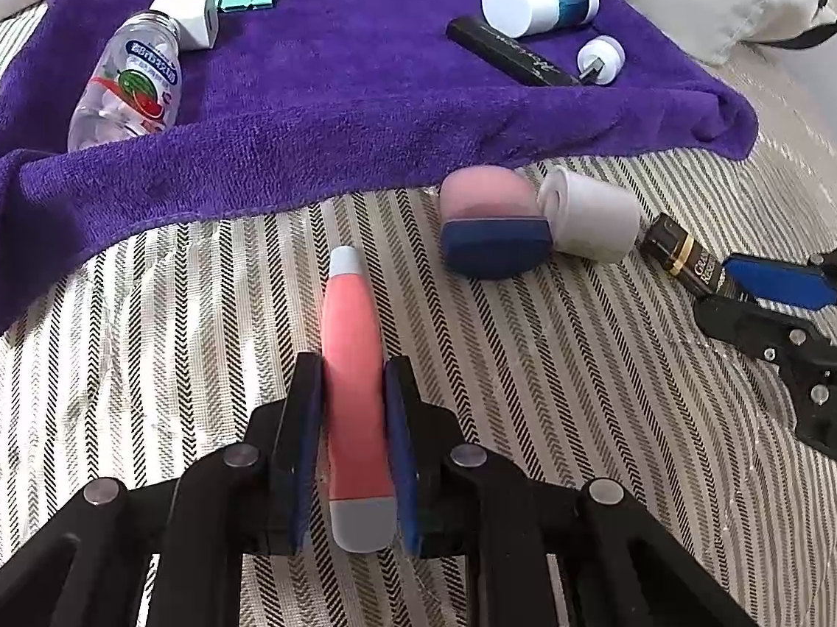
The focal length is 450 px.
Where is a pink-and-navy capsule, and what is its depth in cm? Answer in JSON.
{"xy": [495, 223], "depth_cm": 13.3}
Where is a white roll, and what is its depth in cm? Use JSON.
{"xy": [591, 215], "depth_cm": 13.2}
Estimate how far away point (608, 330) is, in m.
0.137
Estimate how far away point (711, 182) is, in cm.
18.2
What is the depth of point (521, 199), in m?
0.138
